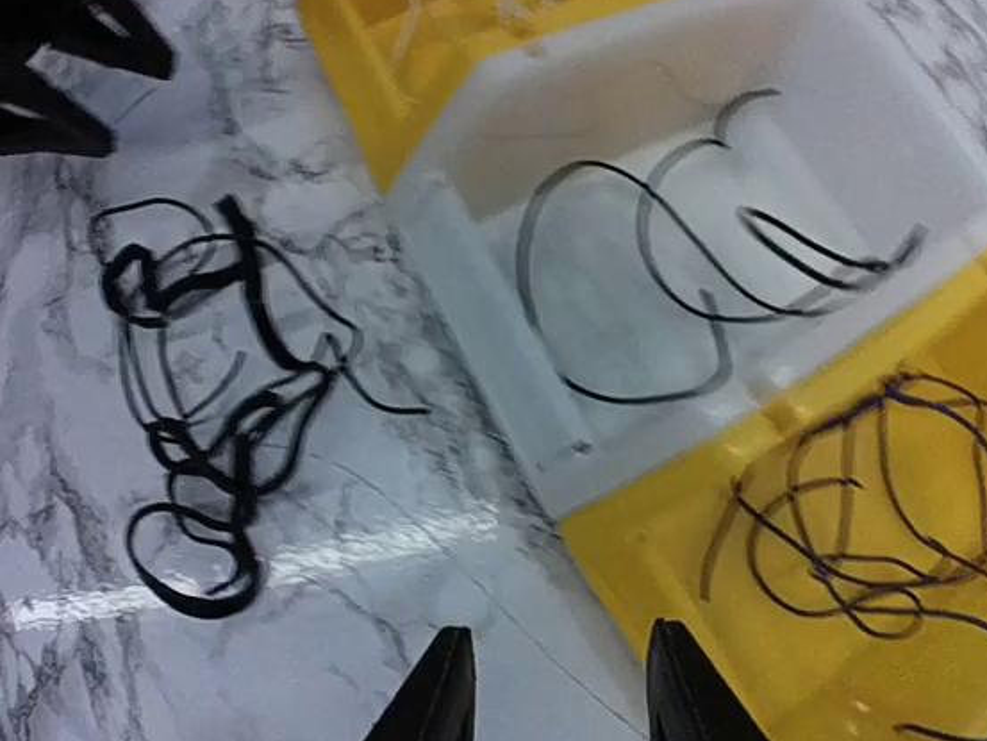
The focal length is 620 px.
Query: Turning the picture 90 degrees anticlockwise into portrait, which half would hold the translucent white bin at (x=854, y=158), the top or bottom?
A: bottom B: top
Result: B
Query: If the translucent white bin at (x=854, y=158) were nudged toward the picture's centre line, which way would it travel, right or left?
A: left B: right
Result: A
